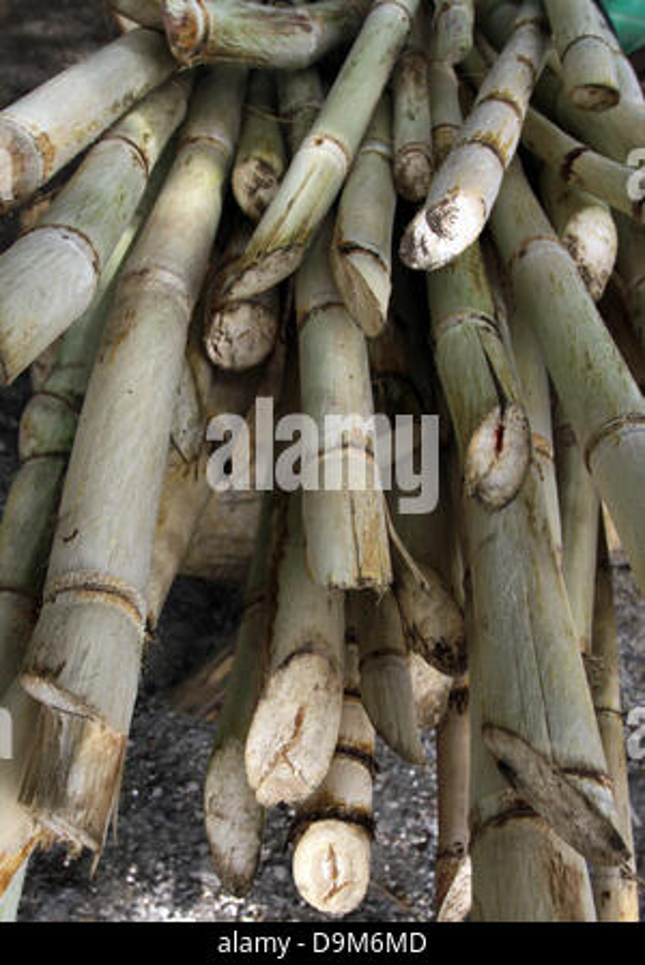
Of the point at column 345, row 7 and the point at column 334, row 523, which one is farther from the camera?
the point at column 345, row 7

Let me know whether the cut end of sugar cane at pixel column 233, row 819 is farther from the camera than 30 centimeters.
yes

Distance of the point at column 132, row 284 from the lens?
~71.0 centimeters

How far from the camera would you say the point at column 248, row 52 is?
~79.6 centimeters

